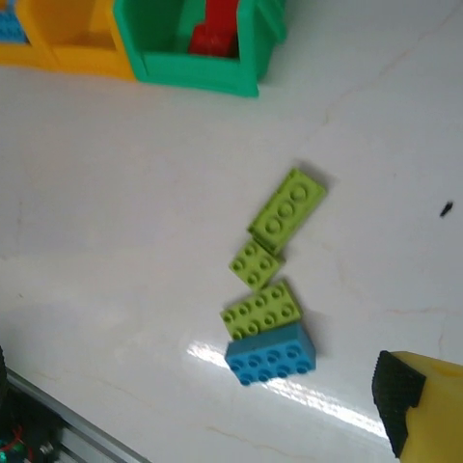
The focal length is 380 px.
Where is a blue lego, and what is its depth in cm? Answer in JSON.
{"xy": [279, 352], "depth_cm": 28.3}
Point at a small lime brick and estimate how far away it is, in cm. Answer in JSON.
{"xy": [273, 308], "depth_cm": 30.5}
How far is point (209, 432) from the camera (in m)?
0.346
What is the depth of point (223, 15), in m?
0.297
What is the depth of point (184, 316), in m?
0.359
